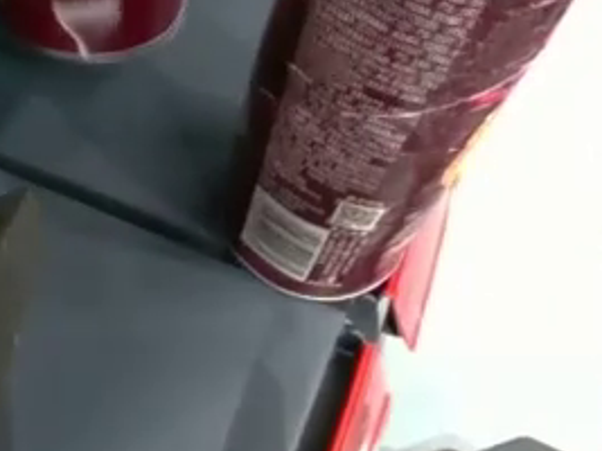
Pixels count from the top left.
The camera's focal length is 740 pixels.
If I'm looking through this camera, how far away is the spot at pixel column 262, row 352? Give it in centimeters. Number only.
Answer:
23.5
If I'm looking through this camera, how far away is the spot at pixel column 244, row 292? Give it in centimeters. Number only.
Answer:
24.5
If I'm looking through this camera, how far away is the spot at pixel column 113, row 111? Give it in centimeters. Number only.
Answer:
27.3
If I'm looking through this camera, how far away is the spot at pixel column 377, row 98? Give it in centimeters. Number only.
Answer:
17.1
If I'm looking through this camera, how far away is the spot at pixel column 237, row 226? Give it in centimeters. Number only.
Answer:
23.9
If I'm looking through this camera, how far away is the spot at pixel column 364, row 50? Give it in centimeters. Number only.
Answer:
16.4
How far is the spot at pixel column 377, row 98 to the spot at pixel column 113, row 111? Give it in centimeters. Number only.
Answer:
13.3
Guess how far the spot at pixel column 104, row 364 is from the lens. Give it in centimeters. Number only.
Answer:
22.4
